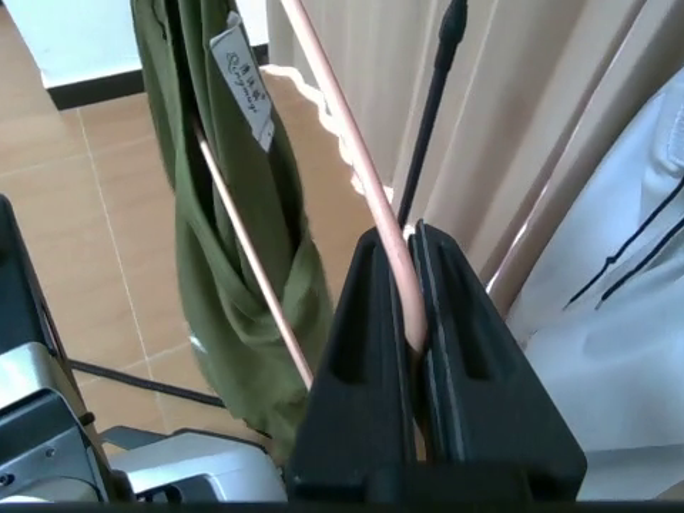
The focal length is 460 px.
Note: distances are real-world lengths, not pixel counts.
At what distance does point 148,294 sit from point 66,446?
0.957 m

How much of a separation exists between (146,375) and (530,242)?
96.2 cm

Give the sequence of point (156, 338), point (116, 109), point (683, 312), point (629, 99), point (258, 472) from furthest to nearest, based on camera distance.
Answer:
point (116, 109) > point (156, 338) > point (258, 472) > point (629, 99) > point (683, 312)

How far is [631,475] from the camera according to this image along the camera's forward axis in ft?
1.285

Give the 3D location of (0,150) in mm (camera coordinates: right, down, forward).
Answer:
(-1159, -362, 1629)

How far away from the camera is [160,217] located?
57.46 inches

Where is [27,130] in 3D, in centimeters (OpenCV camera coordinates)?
(-110.4, -44.5, 168.1)

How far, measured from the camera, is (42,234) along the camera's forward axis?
143.4 cm

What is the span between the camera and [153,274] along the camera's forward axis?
1346mm

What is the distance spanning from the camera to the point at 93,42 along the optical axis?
5.511 ft

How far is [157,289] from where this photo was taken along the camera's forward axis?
1.315 m

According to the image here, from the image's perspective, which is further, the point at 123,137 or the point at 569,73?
the point at 123,137

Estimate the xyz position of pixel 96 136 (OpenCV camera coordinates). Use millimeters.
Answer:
(-861, -424, 1667)

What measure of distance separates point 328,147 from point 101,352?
921mm

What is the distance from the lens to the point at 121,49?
1.737 m

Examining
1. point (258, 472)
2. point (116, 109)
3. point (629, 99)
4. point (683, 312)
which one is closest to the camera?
point (683, 312)

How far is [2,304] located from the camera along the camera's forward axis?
44.3 centimetres

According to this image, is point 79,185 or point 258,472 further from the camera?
point 79,185

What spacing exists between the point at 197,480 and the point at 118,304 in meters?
0.671

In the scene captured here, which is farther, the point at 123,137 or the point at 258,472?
the point at 123,137

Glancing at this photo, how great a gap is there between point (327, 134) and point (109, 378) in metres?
1.007

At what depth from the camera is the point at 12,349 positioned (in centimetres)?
42.0

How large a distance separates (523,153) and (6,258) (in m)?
0.753
